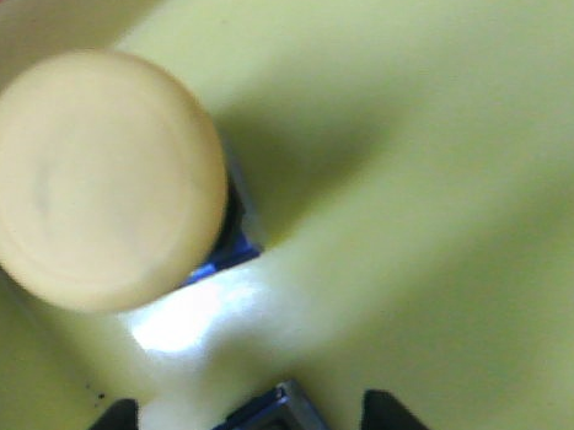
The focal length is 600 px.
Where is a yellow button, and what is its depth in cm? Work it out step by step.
Pixel: (100, 179)
Opposite edges: (98, 52), (98, 310)
Apparent size = 310 - 52 = 258 px
Real size ≈ 3.8 cm
Distance from the camera = focal length × real size / apparent size = 600 × 3.8 / 258 = 8.8 cm
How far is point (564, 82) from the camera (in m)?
0.151
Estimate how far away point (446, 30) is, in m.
0.154
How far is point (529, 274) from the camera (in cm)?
15.4
